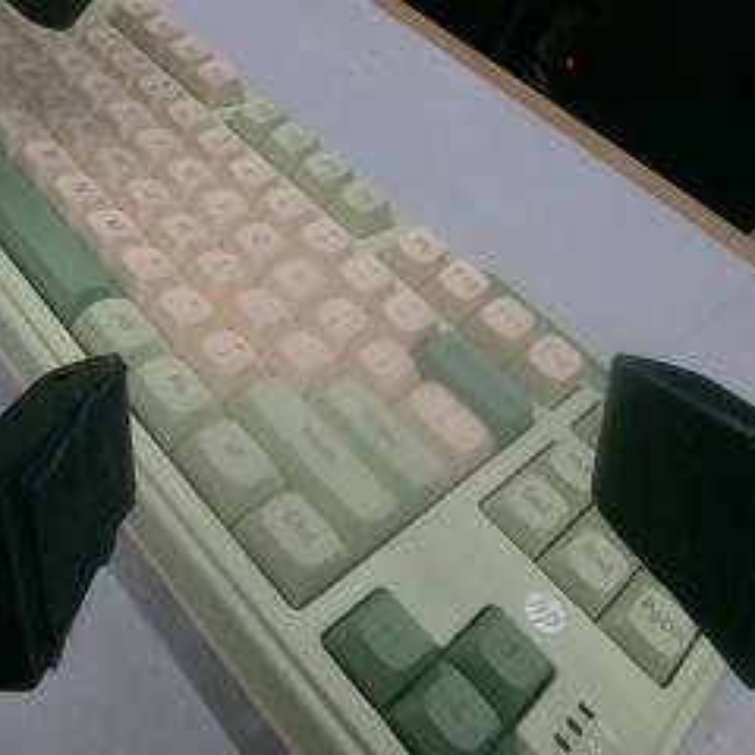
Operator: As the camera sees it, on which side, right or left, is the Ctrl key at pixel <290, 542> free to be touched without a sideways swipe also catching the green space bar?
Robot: right
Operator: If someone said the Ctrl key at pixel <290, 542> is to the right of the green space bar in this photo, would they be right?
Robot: yes
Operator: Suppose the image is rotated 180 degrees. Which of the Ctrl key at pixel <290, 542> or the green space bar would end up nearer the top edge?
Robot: the Ctrl key
